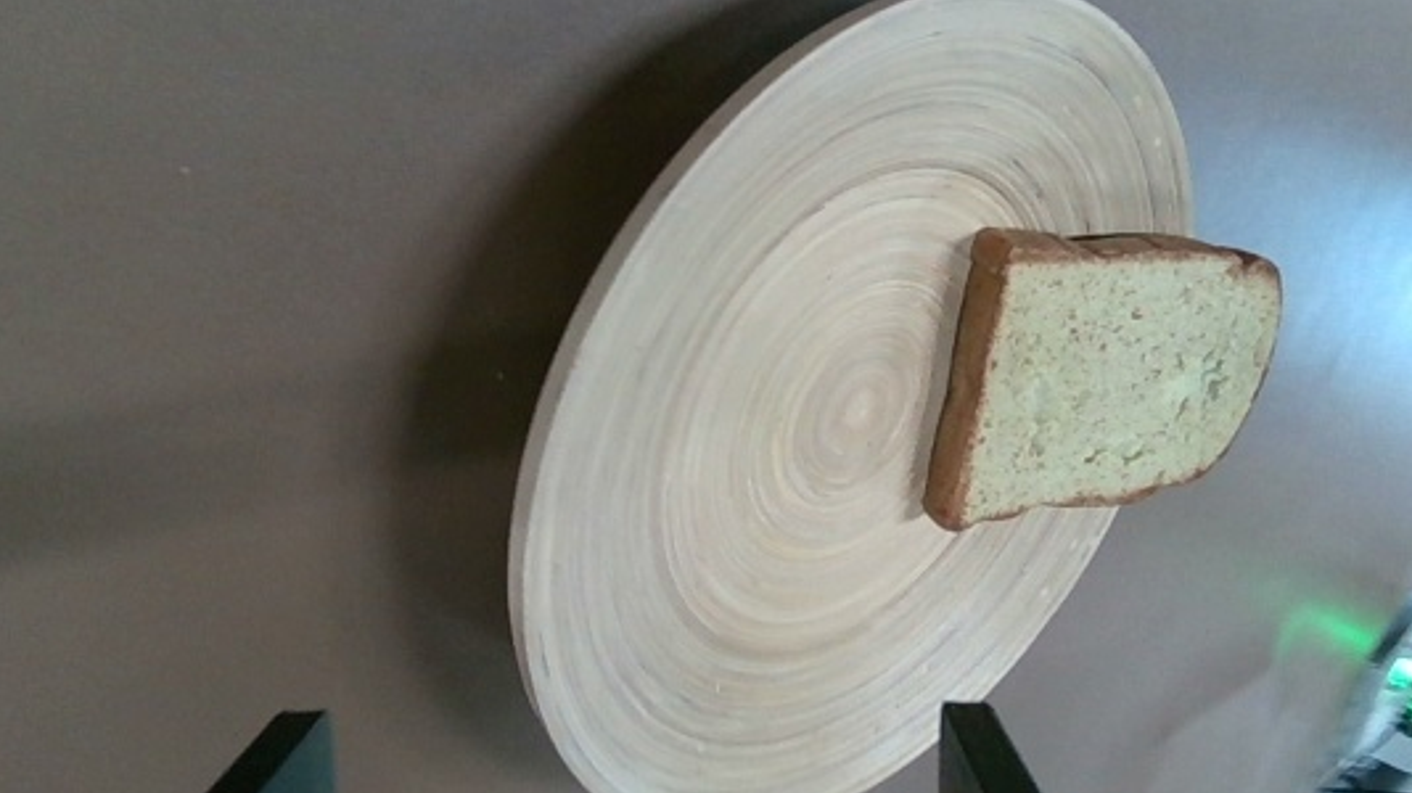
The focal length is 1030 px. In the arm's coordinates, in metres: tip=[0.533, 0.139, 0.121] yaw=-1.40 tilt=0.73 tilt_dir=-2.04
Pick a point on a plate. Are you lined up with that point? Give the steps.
Plate: pixel (778, 487)
Where the gripper would land, going straight down: (361, 394)
Error right in the image ≈ 0.125 m
Error up in the image ≈ -0.076 m
Image right, in the arm's axes = (cos(yaw), sin(yaw)) = (cos(-1.40), sin(-1.40)) = (0.170, -0.985)
Image up, in the arm's axes = (-sin(yaw), cos(yaw)) = (0.985, 0.170)
Move = error right · image right + error up · image up = 0.125 · (0.170, -0.985) + (-0.076) · (0.985, 0.170) = (-0.054, -0.136) m
New position = tip + move = (0.533, 0.139) + (-0.054, -0.136) = (0.479, 0.003) m
Distance to move = √((-0.054)² + (-0.136)²) = 0.146 m
Lined up (within 0.02 m)? 0.146 ≥ 0.02, so no
